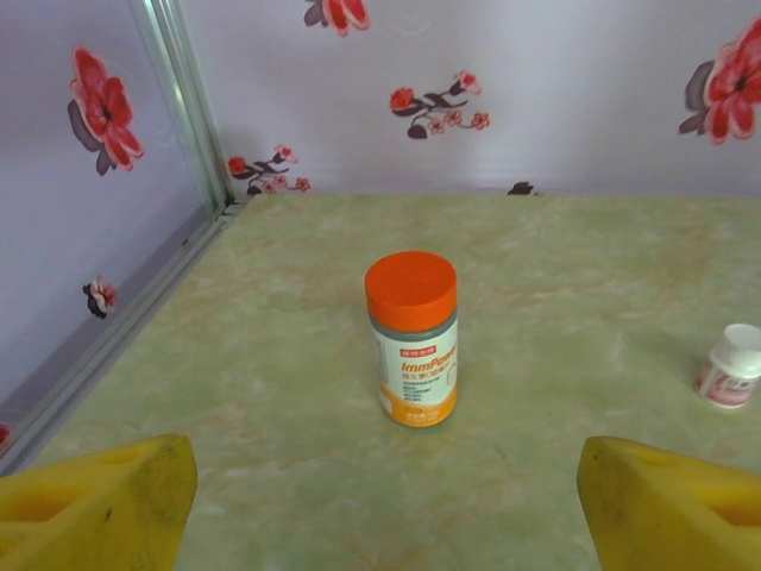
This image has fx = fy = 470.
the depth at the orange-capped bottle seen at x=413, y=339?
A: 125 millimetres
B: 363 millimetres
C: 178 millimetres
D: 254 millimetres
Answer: D
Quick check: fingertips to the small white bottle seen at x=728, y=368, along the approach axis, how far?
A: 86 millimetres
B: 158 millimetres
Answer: B
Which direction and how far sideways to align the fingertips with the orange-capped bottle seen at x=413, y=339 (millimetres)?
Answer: Right by 14 millimetres
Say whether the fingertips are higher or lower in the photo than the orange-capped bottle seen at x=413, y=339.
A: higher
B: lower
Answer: B
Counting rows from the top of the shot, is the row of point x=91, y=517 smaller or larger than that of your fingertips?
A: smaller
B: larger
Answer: B
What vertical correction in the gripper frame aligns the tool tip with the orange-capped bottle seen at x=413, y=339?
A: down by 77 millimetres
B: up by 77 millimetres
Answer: A
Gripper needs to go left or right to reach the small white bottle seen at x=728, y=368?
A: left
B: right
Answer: B
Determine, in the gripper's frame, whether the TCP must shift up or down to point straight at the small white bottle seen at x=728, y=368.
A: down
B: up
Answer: A
